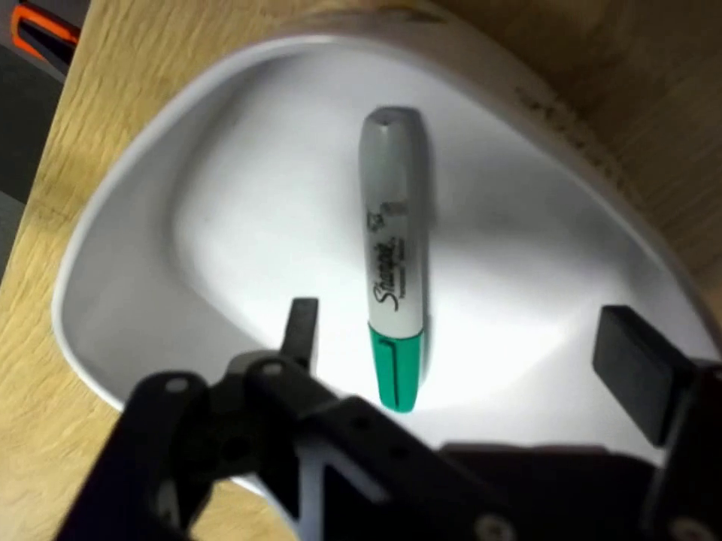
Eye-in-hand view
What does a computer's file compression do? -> It encodes a file's data more efficiently so that it takes up less storage space.
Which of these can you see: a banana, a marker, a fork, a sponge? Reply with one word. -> Marker
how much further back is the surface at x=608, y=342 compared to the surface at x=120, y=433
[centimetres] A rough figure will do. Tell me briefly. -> 6 cm behind.
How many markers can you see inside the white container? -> Just one
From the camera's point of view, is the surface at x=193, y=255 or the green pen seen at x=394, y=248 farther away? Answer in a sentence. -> The surface at x=193, y=255 is more distant.
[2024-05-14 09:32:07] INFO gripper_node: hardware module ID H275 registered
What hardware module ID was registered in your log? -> H275
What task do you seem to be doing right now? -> I seem to be picking up a marker from a white bowl or placing it there.
